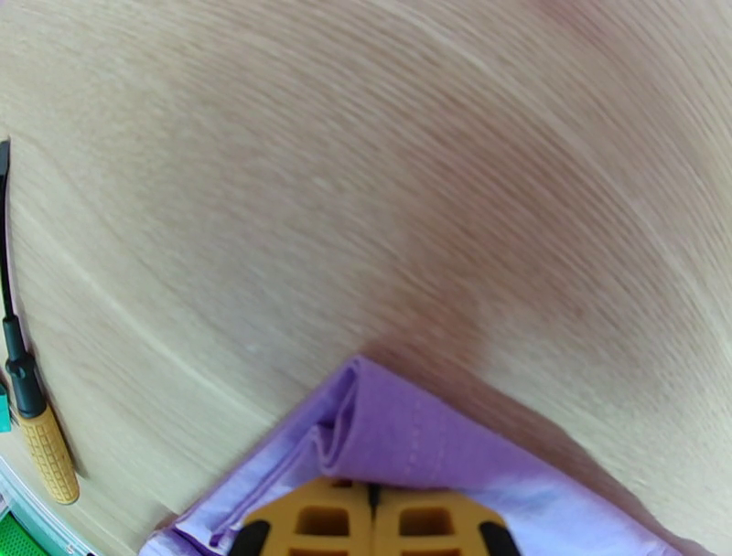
Prompt: Give me the depth of pixel (194, 322).
Response: Around 3.3 in

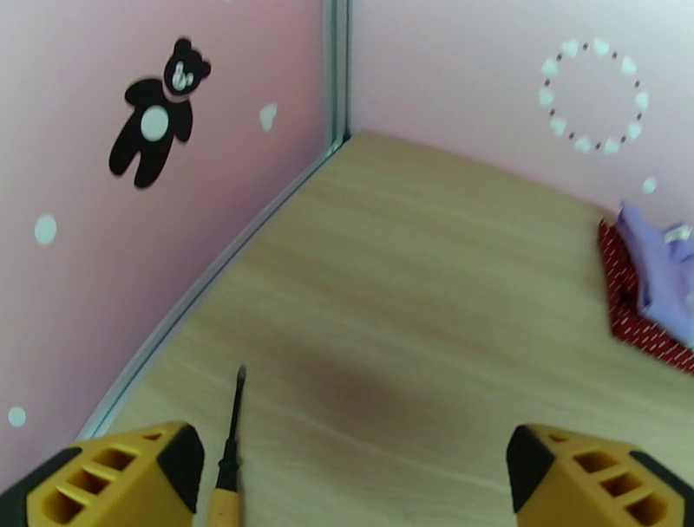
Prompt: Give me the depth of pixel (402, 255).
Response: Around 14.4 in

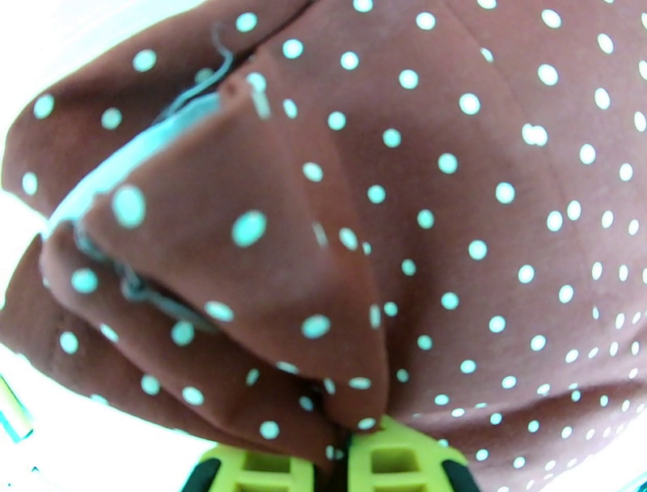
Prompt: Give me the depth of pixel (576, 334).
Response: Around 3.3 in

